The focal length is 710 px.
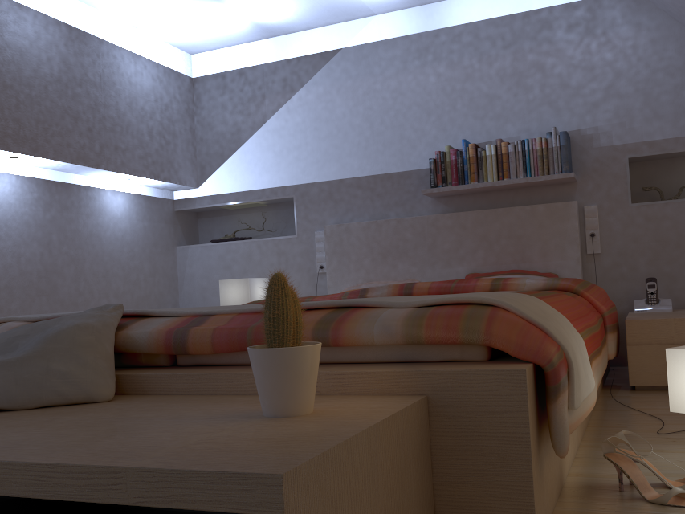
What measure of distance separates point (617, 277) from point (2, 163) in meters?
3.58

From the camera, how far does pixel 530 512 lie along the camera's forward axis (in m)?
1.40

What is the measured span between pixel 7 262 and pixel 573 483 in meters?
3.33

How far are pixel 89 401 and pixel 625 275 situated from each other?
336cm

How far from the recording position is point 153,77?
497 centimetres

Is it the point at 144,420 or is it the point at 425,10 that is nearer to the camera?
the point at 144,420

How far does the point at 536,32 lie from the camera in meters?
4.40

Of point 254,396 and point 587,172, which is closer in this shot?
point 254,396

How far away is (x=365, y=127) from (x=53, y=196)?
2.03m

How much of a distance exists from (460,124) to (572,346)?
305cm

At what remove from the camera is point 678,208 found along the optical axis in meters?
4.05

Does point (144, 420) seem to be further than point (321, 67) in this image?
No

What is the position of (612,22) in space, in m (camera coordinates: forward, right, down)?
(4.22, 1.60, -1.39)

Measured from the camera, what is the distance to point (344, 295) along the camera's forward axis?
3.66 metres

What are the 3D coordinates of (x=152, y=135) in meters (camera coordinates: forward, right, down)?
(4.91, -1.30, -0.83)

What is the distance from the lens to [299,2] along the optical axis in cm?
455

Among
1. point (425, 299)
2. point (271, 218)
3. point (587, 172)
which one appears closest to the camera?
point (425, 299)

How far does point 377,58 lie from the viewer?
481 centimetres

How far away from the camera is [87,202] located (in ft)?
15.1

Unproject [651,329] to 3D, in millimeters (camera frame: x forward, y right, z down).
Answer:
(3232, 1418, 333)

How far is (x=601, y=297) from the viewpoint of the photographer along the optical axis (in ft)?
10.6

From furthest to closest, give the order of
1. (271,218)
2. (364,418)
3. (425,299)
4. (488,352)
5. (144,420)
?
(271,218) > (425,299) > (488,352) > (144,420) > (364,418)

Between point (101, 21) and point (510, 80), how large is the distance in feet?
8.49
